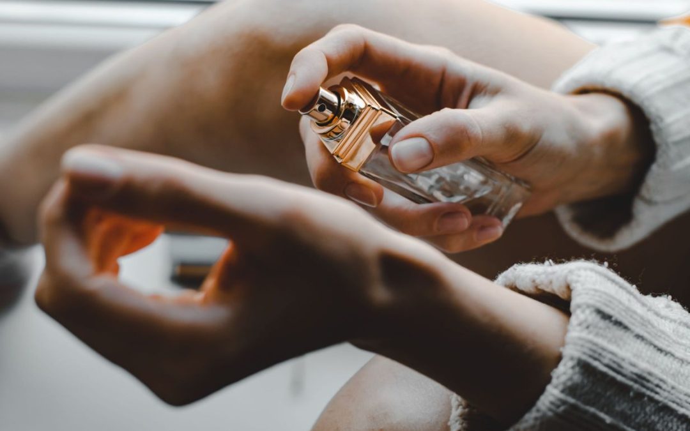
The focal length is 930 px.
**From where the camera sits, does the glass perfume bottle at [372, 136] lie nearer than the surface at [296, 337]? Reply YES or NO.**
NO.

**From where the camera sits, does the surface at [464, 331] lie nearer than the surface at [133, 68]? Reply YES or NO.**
YES.

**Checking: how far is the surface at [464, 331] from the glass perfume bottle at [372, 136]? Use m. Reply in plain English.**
0.113 metres or so.

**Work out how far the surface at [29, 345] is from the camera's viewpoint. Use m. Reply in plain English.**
Around 0.508 metres.

